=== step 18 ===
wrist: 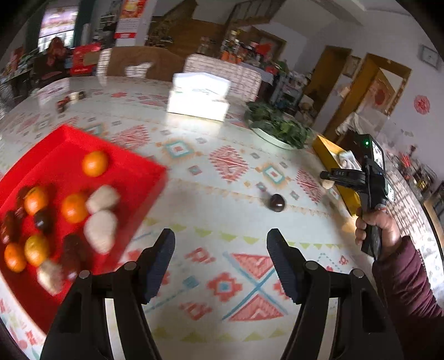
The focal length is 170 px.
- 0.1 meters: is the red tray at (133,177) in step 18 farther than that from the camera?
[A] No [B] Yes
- [B]
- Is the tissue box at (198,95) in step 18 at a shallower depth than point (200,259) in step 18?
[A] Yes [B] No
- [B]
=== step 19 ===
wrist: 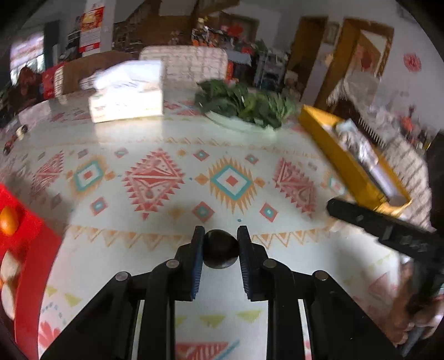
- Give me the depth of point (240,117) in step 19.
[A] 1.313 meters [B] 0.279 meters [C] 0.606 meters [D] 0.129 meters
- [B]
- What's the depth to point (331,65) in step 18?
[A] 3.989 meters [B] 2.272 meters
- [B]
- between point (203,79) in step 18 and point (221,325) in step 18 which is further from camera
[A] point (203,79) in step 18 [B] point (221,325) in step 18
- [A]
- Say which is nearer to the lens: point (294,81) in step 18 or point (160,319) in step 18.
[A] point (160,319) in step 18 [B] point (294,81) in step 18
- [A]
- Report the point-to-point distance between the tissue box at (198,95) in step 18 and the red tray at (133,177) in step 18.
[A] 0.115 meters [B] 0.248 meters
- [B]
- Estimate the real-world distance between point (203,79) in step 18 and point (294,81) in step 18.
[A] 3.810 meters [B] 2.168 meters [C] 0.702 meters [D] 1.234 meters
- [A]
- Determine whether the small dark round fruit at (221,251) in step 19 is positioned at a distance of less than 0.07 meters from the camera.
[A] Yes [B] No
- [B]
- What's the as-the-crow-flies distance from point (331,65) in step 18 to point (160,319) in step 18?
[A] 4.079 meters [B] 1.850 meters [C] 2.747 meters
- [A]
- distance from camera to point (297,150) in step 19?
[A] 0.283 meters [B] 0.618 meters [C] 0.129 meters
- [A]
